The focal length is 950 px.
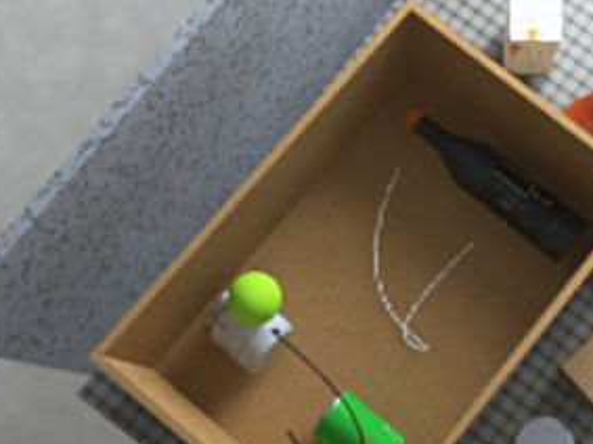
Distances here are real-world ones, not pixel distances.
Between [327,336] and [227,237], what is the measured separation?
0.22 meters

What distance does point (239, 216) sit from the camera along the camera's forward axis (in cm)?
123.7

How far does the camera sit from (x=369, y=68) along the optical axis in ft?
4.11

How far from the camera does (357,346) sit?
1.35 metres

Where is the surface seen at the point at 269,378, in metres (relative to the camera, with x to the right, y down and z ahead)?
(-0.037, 0.221, 1.357)

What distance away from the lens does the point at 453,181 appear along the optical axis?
1.35 m

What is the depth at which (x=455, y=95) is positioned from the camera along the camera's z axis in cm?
137.4

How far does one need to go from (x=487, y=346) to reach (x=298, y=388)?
27.3 centimetres

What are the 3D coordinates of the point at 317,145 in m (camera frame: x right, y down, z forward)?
(0.029, -0.103, 1.297)

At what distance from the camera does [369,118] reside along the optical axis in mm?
1414

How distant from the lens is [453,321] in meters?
1.34

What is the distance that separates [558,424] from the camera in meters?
1.26

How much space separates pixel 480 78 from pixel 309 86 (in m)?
0.49
